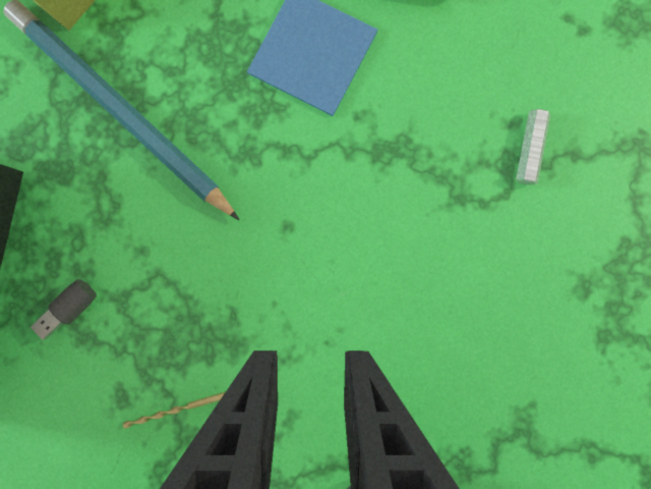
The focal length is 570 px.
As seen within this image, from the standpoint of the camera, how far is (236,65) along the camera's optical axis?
0.887ft

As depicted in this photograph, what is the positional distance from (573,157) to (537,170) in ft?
0.072

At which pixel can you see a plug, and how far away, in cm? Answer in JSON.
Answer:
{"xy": [64, 309], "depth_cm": 25.6}

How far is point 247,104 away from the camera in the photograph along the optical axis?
0.269 meters

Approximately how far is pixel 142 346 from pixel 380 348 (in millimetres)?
110

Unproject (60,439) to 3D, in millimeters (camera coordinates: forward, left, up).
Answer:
(264, 122, -90)

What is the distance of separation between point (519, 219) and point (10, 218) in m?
0.237

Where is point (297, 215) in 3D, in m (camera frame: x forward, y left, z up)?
(0.265, 0.013, 0.013)

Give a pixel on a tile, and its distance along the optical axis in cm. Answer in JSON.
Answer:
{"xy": [312, 53], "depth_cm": 26.6}

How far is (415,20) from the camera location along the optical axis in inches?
10.56

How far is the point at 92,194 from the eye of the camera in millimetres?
270

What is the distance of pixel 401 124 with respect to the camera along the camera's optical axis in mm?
266

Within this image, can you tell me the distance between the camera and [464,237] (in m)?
0.261

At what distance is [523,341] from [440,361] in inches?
1.50

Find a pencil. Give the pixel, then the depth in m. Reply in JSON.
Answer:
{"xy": [117, 106], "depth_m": 0.262}

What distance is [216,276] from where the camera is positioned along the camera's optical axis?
26.5cm

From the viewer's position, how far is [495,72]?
26.5 centimetres
